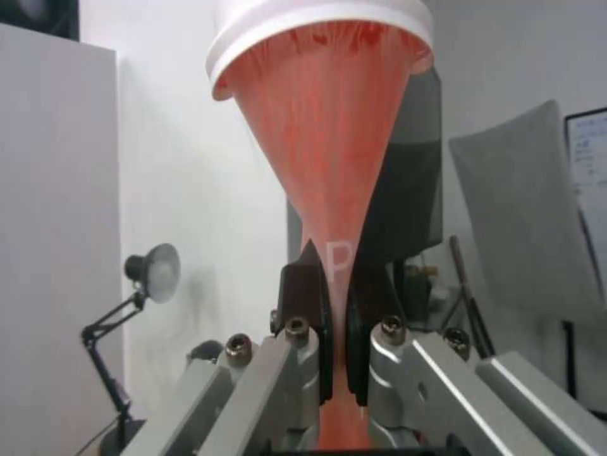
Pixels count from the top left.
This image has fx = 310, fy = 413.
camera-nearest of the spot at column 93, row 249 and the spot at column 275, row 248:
The spot at column 275, row 248.
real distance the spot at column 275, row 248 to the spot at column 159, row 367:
66.7cm.
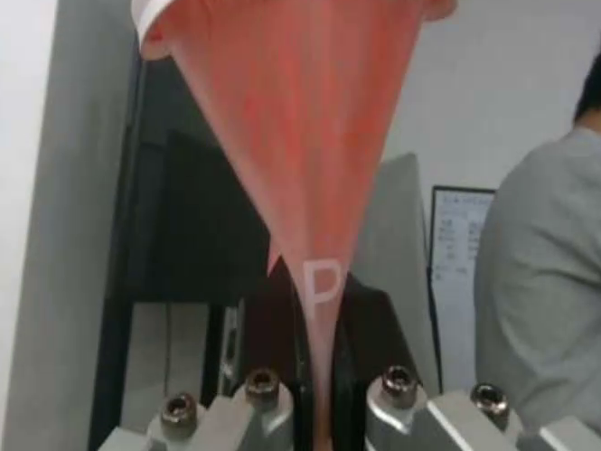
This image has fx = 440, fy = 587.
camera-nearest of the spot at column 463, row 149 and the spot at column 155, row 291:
The spot at column 155, row 291.
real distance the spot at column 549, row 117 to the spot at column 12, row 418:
284.6cm.
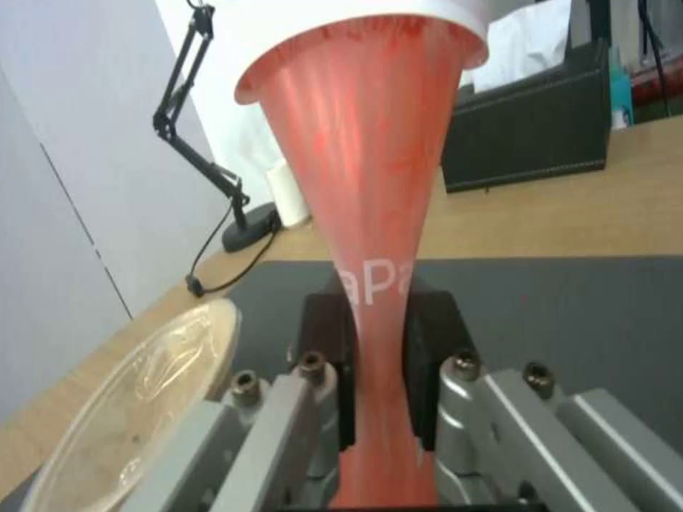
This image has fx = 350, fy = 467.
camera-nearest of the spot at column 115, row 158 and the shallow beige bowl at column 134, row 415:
The shallow beige bowl at column 134, row 415.
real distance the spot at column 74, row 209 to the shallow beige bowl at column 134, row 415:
88.7cm.
